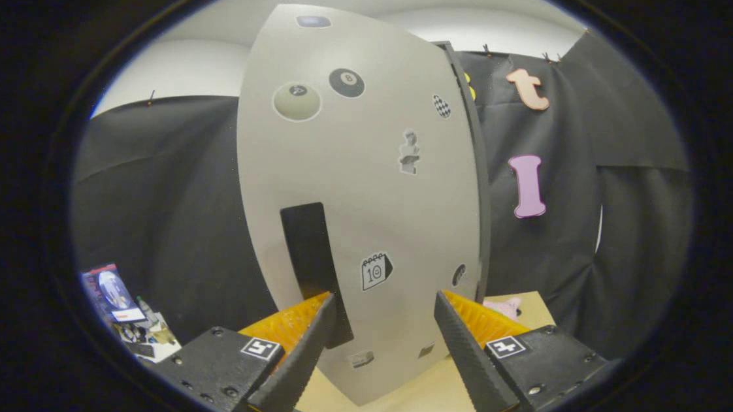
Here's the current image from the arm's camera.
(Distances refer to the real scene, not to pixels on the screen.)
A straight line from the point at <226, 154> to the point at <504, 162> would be 137.9 cm long.
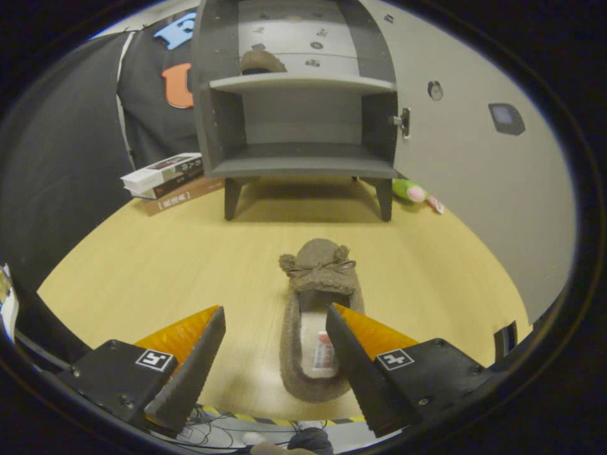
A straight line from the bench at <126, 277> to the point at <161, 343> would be 27.7 cm long.
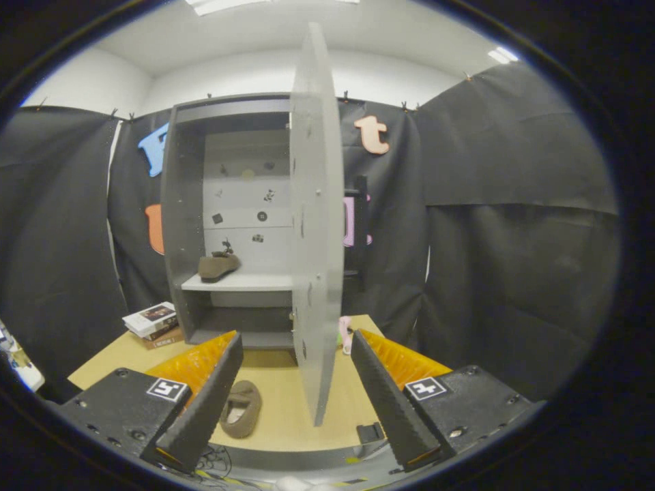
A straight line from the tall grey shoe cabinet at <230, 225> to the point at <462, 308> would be 114.4 cm long.
